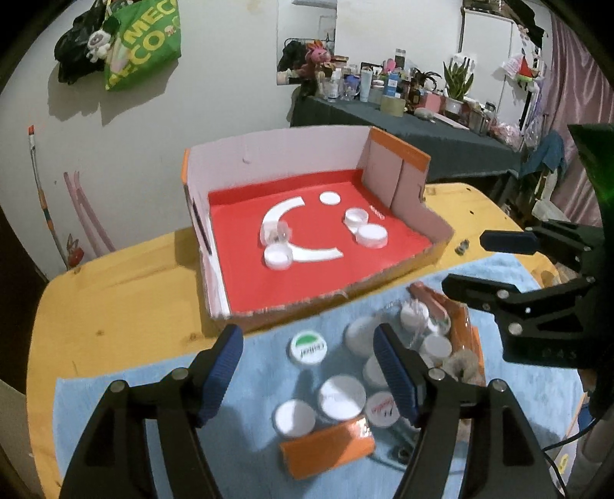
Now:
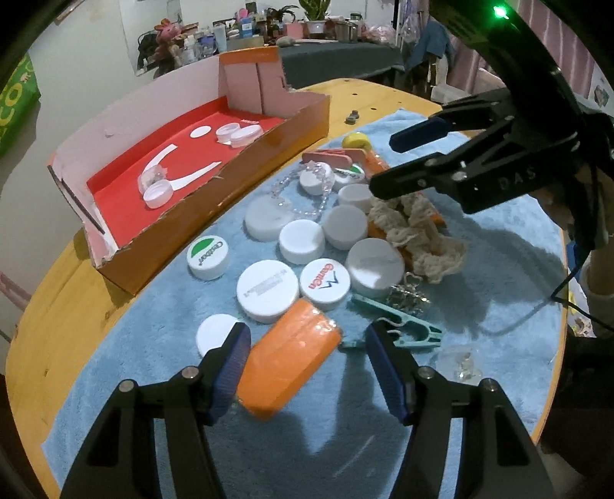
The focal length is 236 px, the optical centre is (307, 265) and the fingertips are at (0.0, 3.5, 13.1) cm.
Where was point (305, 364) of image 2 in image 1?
[339, 452]
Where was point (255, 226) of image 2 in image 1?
[353, 342]
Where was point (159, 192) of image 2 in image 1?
[280, 254]
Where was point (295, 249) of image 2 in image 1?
[374, 378]
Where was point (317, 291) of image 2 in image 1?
[374, 416]
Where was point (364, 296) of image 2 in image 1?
[402, 430]
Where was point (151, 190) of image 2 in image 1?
[273, 247]
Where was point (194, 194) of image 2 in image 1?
[318, 299]
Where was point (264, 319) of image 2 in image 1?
[331, 419]
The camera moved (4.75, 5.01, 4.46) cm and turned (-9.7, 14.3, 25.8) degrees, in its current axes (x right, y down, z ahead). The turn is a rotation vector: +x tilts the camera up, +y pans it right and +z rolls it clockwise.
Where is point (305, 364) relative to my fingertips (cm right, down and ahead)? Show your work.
In image 1: (339, 452)
Lens distortion: too large to triangulate
Estimated depth ≈ 11.6 cm
Right of the camera ≈ -0.1 cm
Down from the camera ≈ 5.2 cm
From the fingertips = (right, down, depth) - fingertips = (-0.1, 5.2, 11.6) - (0.0, 3.5, 13.1) = (-0.1, 1.7, -1.5) cm
If I closed now, would that point be between the fingertips? maybe
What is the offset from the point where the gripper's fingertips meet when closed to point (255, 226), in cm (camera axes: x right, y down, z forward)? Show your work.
In image 1: (353, 342)
Lens distortion: too large to triangulate
Estimated depth ≈ 16.8 cm
Right of the camera ≈ -3.8 cm
Down from the camera ≈ -2.9 cm
From the fingertips = (right, down, depth) - fingertips = (-3.8, -2.9, 16.8) - (0.0, 3.5, 13.1) = (-3.8, -6.4, 3.7) cm
If I closed now, would that point be between the fingertips? no
